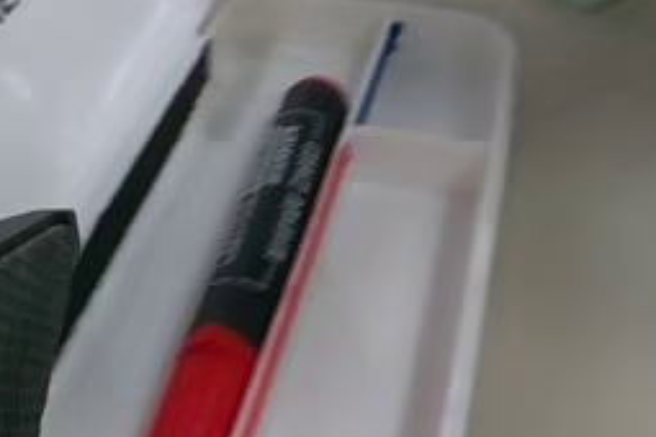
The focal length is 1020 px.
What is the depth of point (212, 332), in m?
0.221
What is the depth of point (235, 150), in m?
0.279
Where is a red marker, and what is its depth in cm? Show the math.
Location: (245, 286)
Endpoints: (208, 280), (280, 307)
Size in pixels = sqrt((280 - 208)**2 + (307 - 280)**2) = 77 px
Physical size ~ 1.8 cm
Depth = focal length * physical size / size in pixels = 1020 * 1.8 / 77 = 23.8 cm
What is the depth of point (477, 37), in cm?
31.4
